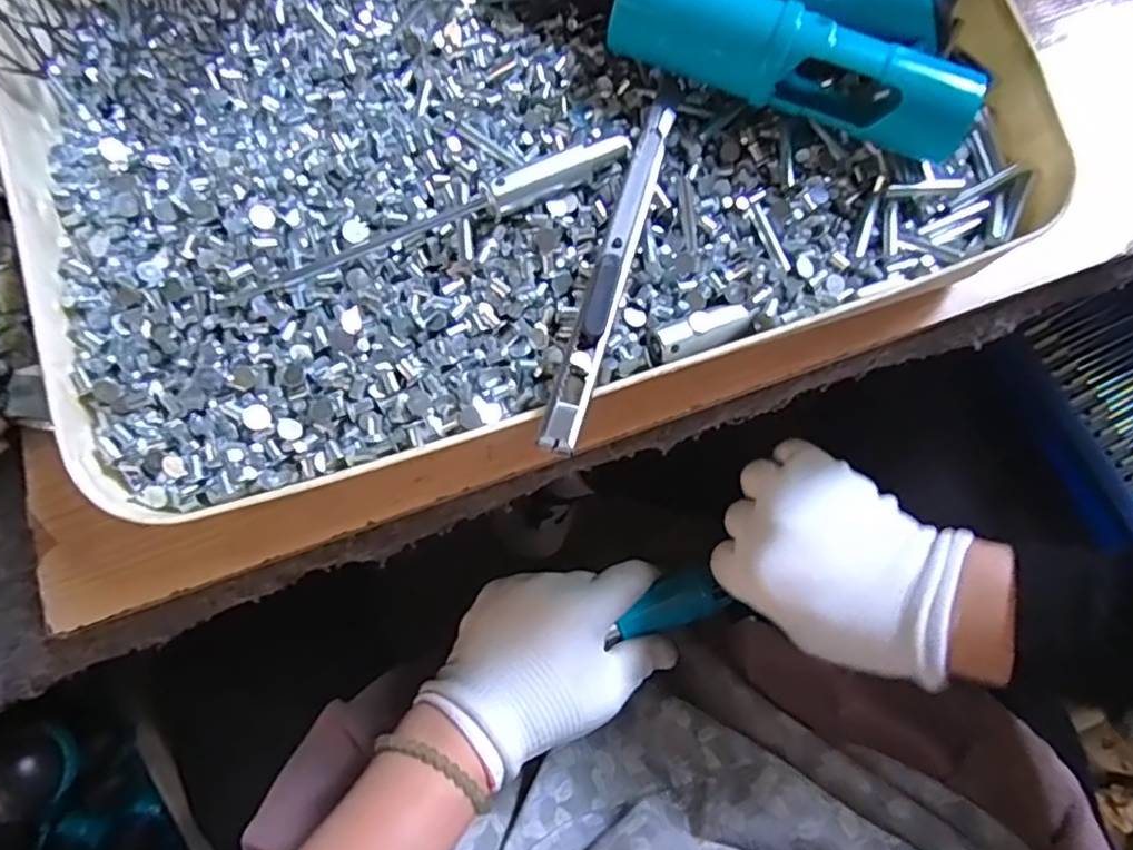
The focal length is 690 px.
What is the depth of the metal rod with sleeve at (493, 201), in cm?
21.5
